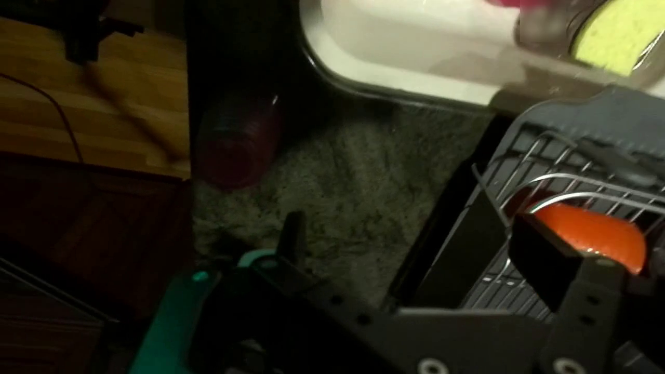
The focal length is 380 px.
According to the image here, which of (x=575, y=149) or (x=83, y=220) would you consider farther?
(x=83, y=220)

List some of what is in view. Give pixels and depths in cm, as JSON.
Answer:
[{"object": "dark pink cup", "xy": [237, 155], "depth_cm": 29.2}, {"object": "counter", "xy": [354, 192], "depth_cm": 43.0}, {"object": "orange dish", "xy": [597, 229], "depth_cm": 34.1}]

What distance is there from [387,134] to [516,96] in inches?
5.35

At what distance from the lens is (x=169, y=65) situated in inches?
49.47

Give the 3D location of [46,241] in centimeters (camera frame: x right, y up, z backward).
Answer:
(-88.1, -16.3, -116.5)

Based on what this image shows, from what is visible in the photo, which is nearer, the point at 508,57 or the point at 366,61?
the point at 366,61

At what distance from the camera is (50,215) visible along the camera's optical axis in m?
1.25

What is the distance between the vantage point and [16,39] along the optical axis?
1.19 meters

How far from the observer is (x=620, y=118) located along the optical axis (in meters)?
0.35

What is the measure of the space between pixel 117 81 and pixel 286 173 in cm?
115.5

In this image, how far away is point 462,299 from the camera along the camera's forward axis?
36.6 cm

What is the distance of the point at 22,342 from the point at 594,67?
3.944ft

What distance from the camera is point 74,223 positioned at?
4.088 feet

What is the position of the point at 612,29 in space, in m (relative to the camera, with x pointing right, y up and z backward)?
(0.274, 0.157, -0.377)

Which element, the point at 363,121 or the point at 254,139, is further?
the point at 363,121

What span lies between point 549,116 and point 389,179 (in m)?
0.16

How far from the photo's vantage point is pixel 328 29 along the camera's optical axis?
0.35m

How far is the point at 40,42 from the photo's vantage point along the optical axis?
1200 millimetres
